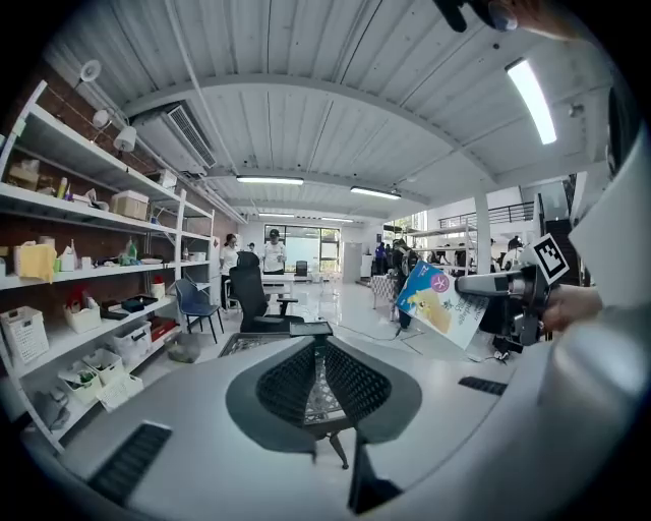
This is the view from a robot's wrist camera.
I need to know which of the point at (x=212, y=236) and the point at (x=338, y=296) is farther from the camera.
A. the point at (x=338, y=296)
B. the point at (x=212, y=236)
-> A. the point at (x=338, y=296)
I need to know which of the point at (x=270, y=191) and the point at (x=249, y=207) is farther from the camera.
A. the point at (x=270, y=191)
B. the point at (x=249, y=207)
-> B. the point at (x=249, y=207)
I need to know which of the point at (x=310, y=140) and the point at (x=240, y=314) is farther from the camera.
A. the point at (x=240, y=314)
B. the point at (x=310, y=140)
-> A. the point at (x=240, y=314)
